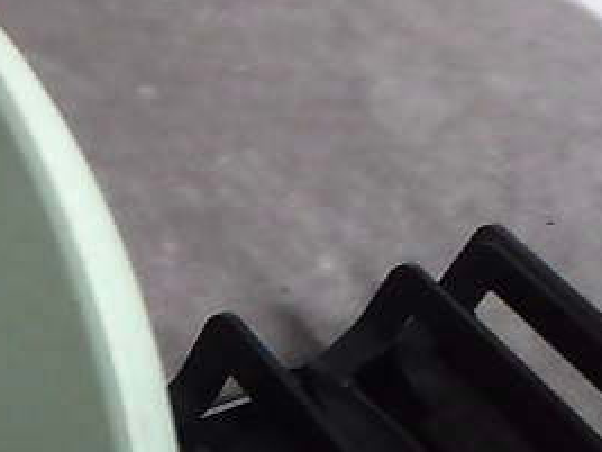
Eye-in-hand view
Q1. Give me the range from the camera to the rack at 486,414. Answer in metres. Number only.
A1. 0.413

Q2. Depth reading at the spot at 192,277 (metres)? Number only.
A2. 0.480

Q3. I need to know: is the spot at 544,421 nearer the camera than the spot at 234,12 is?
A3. Yes

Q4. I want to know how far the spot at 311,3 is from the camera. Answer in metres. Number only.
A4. 0.803

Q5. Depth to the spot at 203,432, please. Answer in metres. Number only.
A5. 0.342

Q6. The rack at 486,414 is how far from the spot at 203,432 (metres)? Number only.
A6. 0.127

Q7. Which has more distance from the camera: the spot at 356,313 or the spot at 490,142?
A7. spot at 490,142

